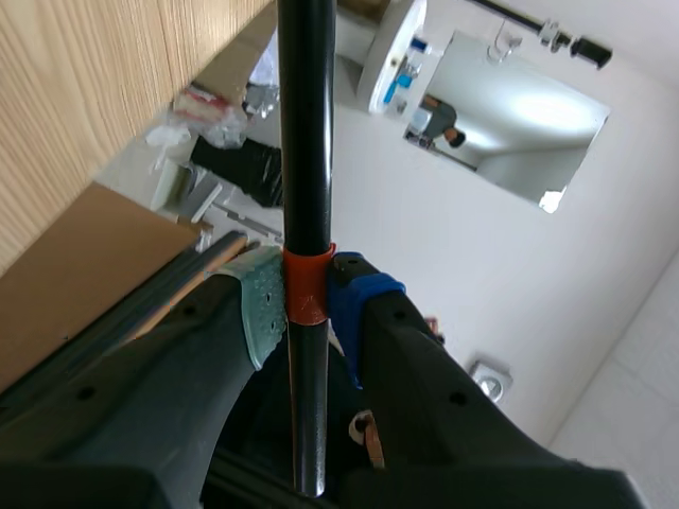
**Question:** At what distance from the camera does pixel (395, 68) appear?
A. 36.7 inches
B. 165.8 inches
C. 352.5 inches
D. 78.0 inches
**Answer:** D

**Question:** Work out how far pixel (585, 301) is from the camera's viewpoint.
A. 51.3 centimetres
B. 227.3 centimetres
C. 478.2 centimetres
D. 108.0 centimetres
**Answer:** B

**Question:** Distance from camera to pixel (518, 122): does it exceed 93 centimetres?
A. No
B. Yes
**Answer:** B

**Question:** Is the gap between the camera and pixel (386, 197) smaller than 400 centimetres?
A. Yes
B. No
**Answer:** A

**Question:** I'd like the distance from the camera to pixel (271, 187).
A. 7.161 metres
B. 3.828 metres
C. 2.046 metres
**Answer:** C

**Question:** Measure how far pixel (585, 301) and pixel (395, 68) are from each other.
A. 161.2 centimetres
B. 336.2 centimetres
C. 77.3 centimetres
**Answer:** A

